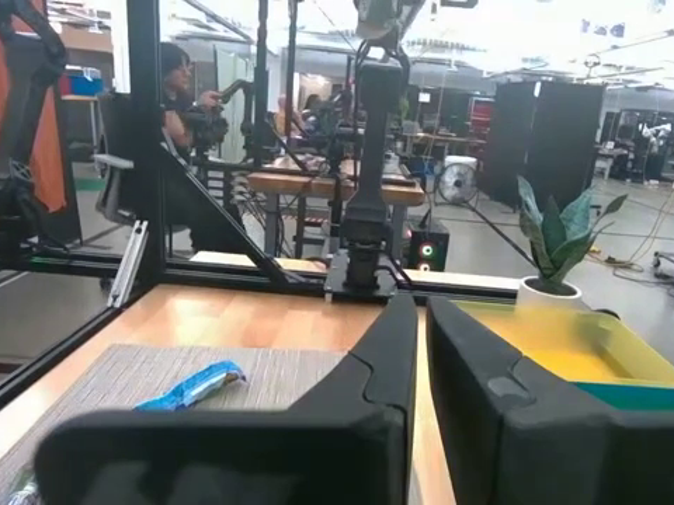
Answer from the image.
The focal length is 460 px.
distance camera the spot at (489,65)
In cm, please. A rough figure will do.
488 cm from the camera.
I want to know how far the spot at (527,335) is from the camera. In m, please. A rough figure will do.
The spot at (527,335) sits about 0.66 m away.
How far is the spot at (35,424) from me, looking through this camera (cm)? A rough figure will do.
46 cm from the camera.
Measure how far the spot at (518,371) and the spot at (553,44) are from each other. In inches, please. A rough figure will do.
224 in
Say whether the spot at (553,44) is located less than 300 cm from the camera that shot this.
No.
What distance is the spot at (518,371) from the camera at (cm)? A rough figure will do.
Estimated at 7 cm.
